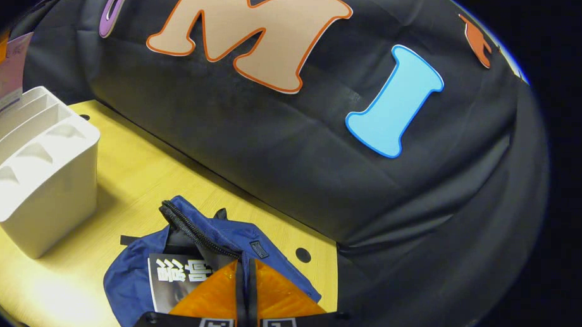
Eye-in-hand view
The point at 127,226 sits 273 mm from the camera.
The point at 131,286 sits 171 mm from the camera.
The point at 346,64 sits 330 mm from the camera.
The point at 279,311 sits 72 mm from the camera.
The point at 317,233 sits 607 mm from the camera.
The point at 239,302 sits 77 mm from the camera.
